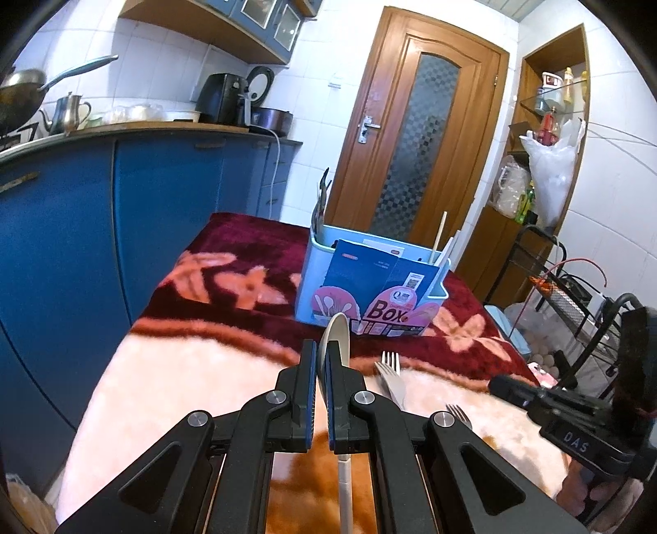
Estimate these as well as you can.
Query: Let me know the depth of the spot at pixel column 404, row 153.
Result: 130.7 cm
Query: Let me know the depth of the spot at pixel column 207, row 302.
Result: 30.9 cm
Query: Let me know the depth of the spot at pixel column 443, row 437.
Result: 5.6 cm
